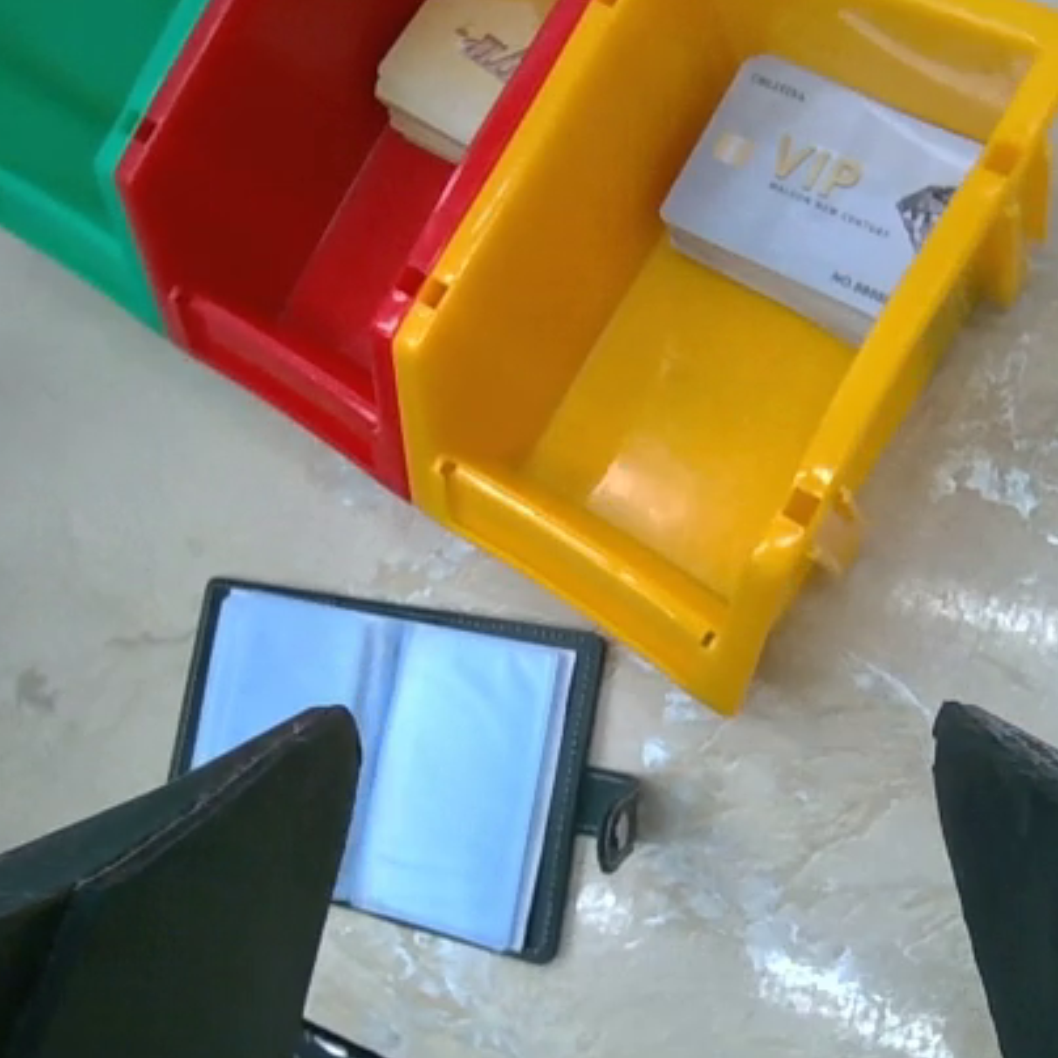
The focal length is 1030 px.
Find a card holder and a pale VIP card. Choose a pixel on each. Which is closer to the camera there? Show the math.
Card holder: pixel (310, 661), depth ~ 35.1 cm
Pale VIP card: pixel (813, 189), depth ~ 28.8 cm
Depths: 28.8 < 35.1
Closer to the camera: pale VIP card
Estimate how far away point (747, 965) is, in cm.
29.9
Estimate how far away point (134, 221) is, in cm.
32.0
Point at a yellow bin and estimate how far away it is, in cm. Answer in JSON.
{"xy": [637, 430], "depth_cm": 32.5}
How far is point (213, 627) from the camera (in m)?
0.37
